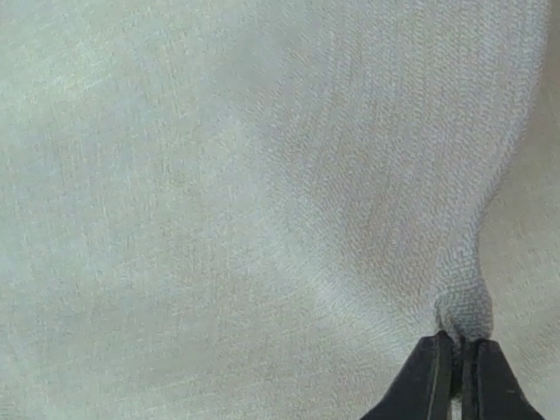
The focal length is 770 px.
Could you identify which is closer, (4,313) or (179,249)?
(179,249)

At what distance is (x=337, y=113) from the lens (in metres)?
0.272

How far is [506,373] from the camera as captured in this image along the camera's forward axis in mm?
114

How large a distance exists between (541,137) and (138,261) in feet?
0.566

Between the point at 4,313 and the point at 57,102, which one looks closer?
the point at 57,102

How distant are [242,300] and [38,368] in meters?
0.115

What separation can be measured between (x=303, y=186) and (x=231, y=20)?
0.066m

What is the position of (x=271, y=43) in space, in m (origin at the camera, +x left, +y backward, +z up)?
(0.001, -0.286, 0.059)

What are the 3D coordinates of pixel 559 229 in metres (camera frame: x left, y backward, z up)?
(-0.094, -0.247, -0.006)

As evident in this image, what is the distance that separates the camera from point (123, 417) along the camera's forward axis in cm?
35.2

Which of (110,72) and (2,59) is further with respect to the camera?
(2,59)

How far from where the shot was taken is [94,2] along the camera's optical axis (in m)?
0.319

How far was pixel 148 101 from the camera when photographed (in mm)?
315

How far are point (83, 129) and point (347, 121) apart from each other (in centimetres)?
11.6

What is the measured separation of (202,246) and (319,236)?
0.181 feet

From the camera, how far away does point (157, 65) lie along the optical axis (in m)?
0.311

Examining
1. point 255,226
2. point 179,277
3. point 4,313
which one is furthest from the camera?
point 4,313

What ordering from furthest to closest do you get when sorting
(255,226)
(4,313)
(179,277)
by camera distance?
(4,313) > (179,277) > (255,226)

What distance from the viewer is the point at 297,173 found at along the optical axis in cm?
28.5

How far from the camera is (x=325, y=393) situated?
29.9cm

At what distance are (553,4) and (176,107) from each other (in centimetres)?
14.7

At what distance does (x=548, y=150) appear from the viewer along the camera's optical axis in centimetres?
24.5

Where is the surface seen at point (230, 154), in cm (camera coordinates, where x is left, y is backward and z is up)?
(1.7, -30.3, 2.0)
